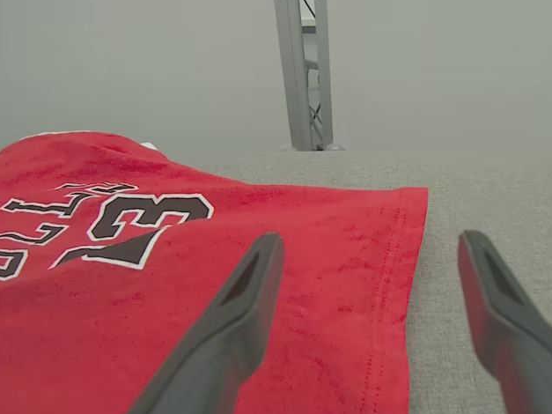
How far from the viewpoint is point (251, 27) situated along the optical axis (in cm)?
63.2

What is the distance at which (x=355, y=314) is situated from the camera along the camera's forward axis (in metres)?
0.18

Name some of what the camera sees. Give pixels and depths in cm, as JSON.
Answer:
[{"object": "red basketball jersey", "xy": [66, 348], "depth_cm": 21.1}]

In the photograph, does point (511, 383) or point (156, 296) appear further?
point (156, 296)

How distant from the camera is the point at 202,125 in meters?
0.72

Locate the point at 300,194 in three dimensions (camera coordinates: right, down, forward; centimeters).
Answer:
(1.5, -0.8, 26.9)

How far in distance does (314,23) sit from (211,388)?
0.63m

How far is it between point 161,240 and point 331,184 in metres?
0.16

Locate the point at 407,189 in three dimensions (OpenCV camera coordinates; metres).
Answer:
(0.079, -0.011, 0.256)

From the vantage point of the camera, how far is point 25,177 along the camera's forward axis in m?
0.37

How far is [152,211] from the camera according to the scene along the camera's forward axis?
299 millimetres

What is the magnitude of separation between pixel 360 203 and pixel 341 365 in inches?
4.34

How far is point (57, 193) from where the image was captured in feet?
1.10

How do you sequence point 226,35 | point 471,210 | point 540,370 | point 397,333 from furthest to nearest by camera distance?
point 226,35
point 471,210
point 397,333
point 540,370

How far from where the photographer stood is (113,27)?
2.155 ft

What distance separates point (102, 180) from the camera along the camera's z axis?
353 mm

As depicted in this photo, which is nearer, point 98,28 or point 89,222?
point 89,222

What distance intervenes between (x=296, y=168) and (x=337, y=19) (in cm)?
33.6
